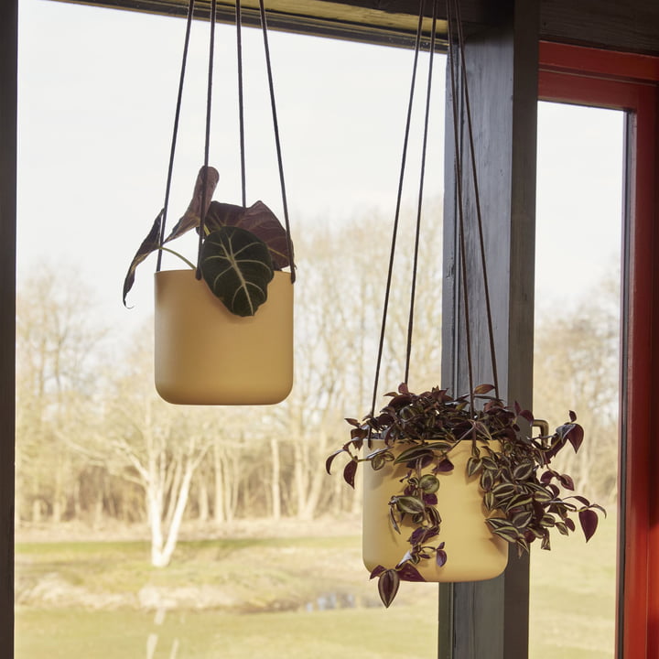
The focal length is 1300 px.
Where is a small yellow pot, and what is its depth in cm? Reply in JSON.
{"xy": [452, 530], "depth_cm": 167.8}
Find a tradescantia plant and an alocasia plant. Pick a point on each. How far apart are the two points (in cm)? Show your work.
Tradescantia plant: at (491, 463), depth ≈ 168.0 cm
Alocasia plant: at (226, 246), depth ≈ 158.0 cm
Gap across the image ≈ 43.1 cm
Depth gap = 168.0 − 158.0 = 10.0 cm
Distance = √(gap across the image² + depth gap²) = √(43.1² + 10.0²) = 44.2 cm
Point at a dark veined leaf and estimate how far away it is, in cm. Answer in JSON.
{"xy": [143, 253], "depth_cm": 163.5}
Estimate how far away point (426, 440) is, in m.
1.700
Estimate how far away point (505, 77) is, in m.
2.197
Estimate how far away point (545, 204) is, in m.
2.429
